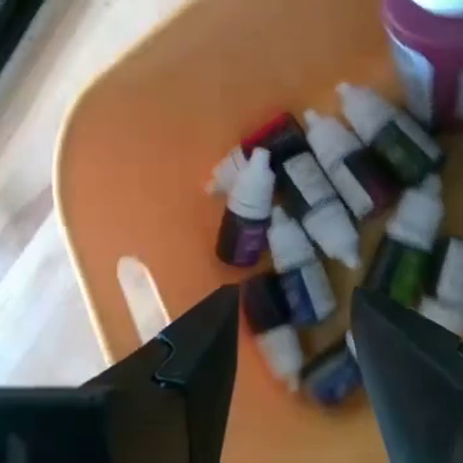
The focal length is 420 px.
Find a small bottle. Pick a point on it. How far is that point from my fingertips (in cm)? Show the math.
Where the fingertips would meet: at (302, 307), depth ≈ 11.0 cm
Small bottle: at (245, 223), depth ≈ 16.5 cm
Forward = object depth - fingertip depth = 16.5 - 11.0 = 5.5 cm
Right of the fingertips ≈ -1.8 cm
Down from the fingertips ≈ -2.4 cm
Straight-line distance = √(forward² + right² + down²) = √(5.5² + (-1.8)² + (-2.4)²) = 6.3 cm
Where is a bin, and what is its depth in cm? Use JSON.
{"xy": [245, 59], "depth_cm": 13.9}
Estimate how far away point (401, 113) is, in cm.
15.5
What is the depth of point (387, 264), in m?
0.15
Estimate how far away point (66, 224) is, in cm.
12.5
